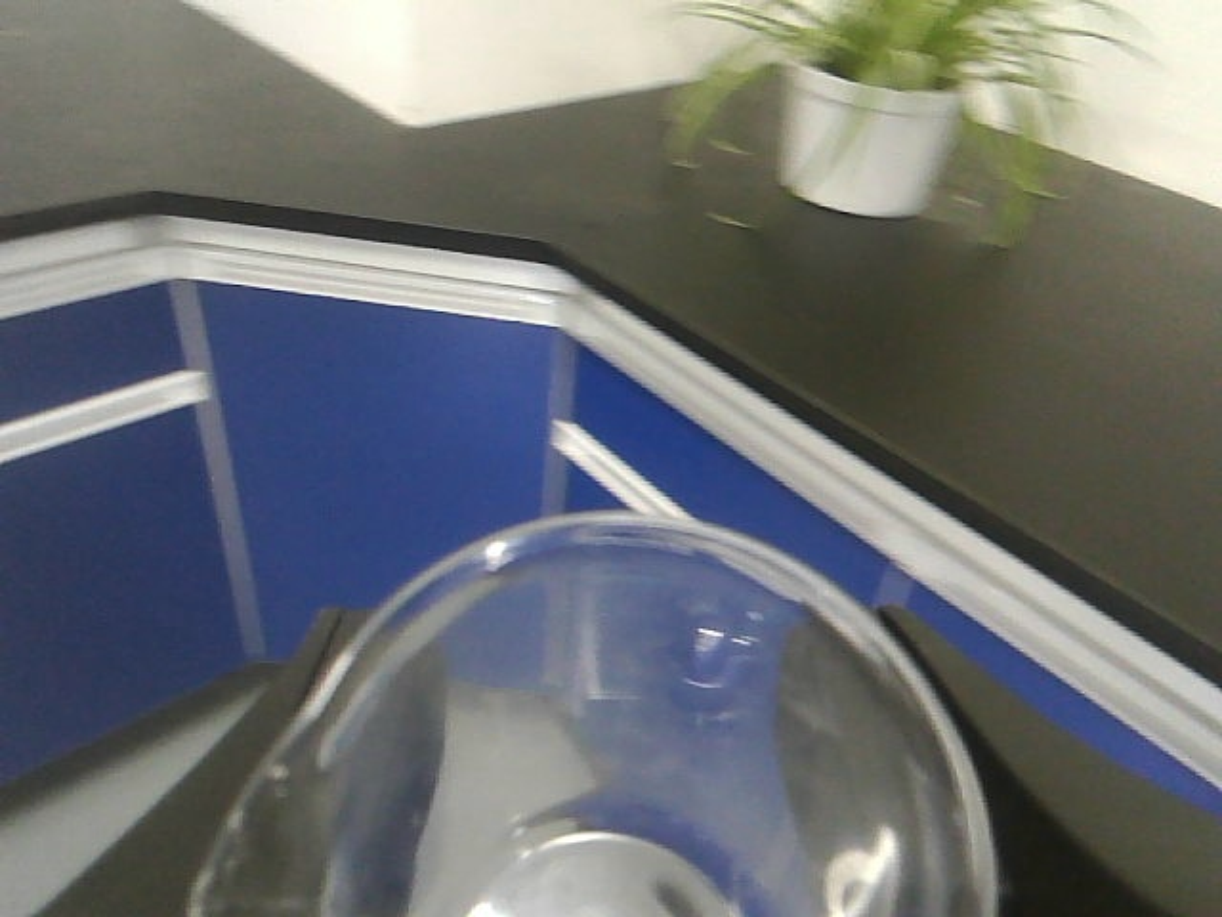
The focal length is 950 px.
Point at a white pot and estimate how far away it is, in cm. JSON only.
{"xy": [863, 148], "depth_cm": 94.7}
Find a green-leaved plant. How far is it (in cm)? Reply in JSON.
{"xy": [919, 42], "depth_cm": 90.5}
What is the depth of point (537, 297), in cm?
91.0
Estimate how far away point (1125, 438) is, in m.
0.670
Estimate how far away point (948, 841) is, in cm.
8.7
